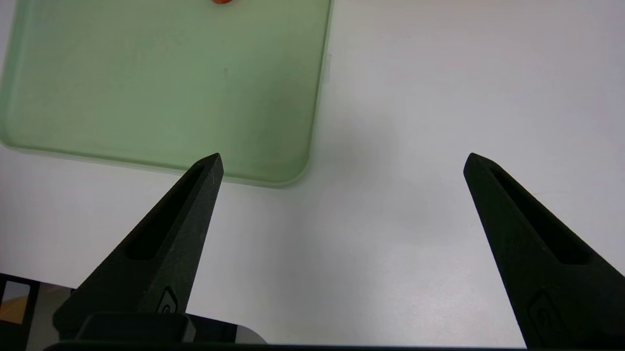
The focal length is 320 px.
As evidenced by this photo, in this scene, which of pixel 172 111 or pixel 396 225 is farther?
pixel 172 111

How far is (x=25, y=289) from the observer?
390mm

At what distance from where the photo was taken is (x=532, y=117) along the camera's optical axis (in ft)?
0.948

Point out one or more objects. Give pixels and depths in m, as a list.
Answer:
- tray (146, 97): 0.350 m
- bare desk (415, 97): 0.307 m

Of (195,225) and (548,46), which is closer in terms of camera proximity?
(195,225)

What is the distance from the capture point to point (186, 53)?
0.348 metres

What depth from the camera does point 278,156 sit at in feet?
1.057

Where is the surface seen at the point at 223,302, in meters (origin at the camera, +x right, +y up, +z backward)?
(-0.092, -0.126, -0.318)

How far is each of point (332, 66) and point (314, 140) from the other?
0.261 ft

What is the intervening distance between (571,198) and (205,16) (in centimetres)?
40.6

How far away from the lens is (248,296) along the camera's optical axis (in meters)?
0.315

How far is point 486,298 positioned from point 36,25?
1.904 ft

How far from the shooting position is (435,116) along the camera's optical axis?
0.303 meters

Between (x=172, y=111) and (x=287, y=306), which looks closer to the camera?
(x=287, y=306)

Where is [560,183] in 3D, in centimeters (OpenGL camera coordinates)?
(21.9, -0.5, -28.0)

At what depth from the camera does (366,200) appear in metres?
0.305

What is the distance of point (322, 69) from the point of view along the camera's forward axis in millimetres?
322

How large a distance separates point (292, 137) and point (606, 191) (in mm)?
286
